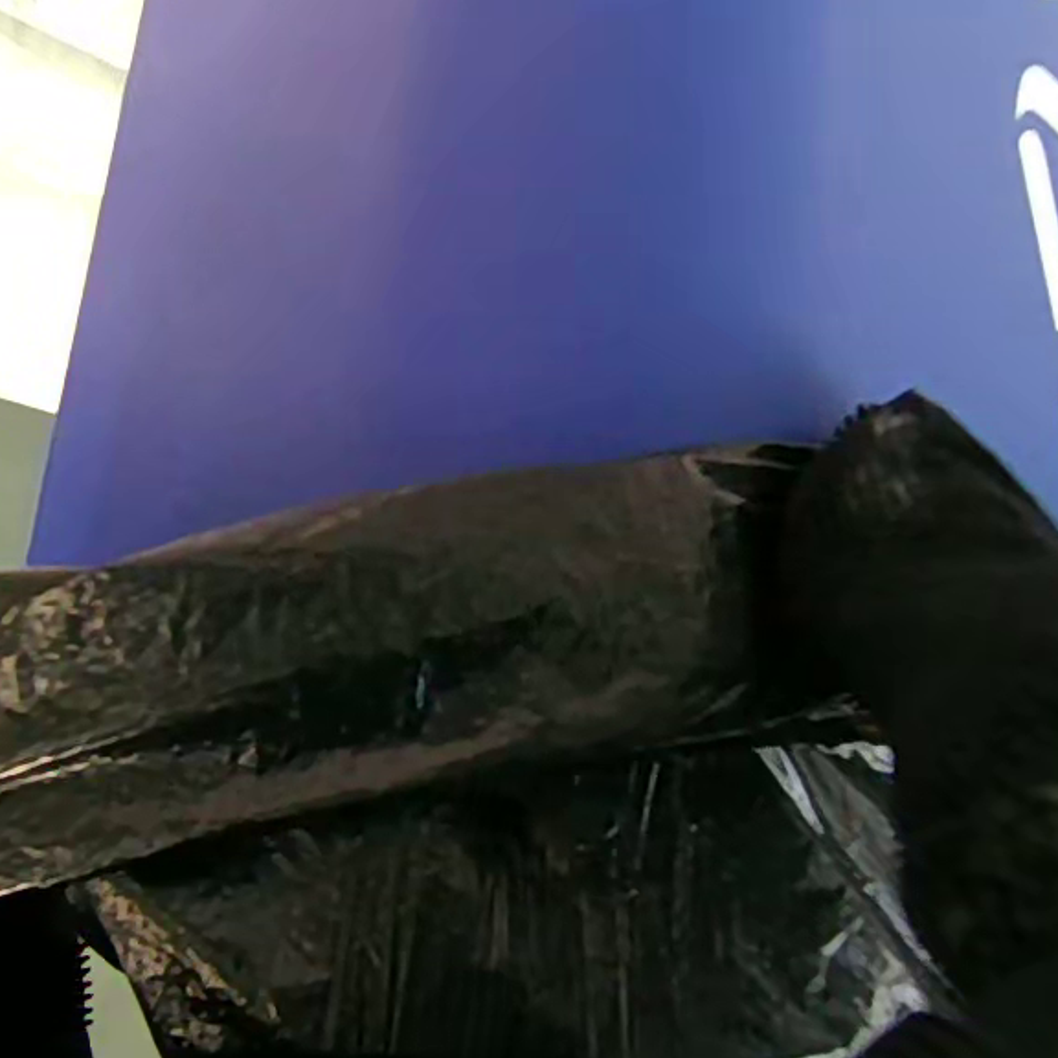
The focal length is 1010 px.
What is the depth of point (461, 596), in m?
0.08
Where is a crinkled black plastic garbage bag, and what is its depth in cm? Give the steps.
Pixel: (438, 803)
Endpoints: (293, 513), (364, 1053)
Size in pixels = √((364 − 293)² + (1053 − 513)²) = 545 px
Actual size ≈ 4.7 cm
Distance = focal length × actual size / size in pixels = 1010 × 4.7 / 545 = 8.7 cm
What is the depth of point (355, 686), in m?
0.08
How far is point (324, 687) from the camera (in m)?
0.08
